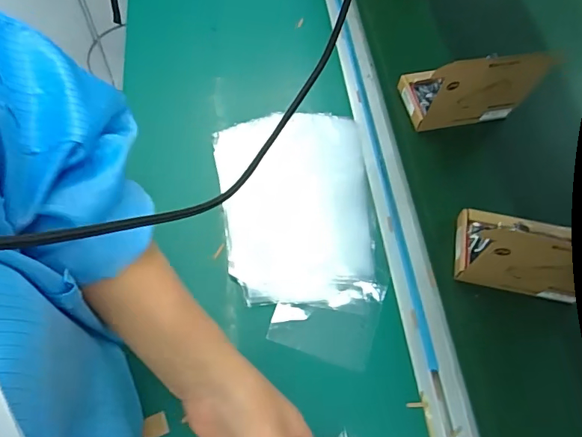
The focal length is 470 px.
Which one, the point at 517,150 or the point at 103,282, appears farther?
the point at 517,150

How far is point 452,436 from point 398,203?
255mm

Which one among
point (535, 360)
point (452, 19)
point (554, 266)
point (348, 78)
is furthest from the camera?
point (452, 19)

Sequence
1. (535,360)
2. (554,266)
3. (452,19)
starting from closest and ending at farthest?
(554,266), (535,360), (452,19)

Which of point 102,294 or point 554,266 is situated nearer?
point 102,294

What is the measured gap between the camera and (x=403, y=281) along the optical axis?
51.4 centimetres

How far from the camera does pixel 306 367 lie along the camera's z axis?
1.511 ft

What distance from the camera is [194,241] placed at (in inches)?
20.67

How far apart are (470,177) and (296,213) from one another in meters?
0.293

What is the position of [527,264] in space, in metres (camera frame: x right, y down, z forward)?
(0.224, 0.044, 0.448)

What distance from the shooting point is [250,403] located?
1.040 ft

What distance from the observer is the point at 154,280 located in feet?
1.032

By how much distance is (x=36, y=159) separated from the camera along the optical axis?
274 mm

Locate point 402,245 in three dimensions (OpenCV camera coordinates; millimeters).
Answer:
(127, 30, 541)

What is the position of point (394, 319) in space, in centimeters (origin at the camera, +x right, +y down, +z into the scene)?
(10.7, 10.4, 48.9)

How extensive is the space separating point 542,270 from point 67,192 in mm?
418

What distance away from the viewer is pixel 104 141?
0.296 metres

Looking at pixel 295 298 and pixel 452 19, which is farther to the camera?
pixel 452 19

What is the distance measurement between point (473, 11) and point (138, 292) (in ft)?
2.976

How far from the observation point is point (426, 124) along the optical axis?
0.596 metres

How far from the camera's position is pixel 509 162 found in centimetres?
65.4

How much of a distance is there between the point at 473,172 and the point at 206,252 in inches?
15.73
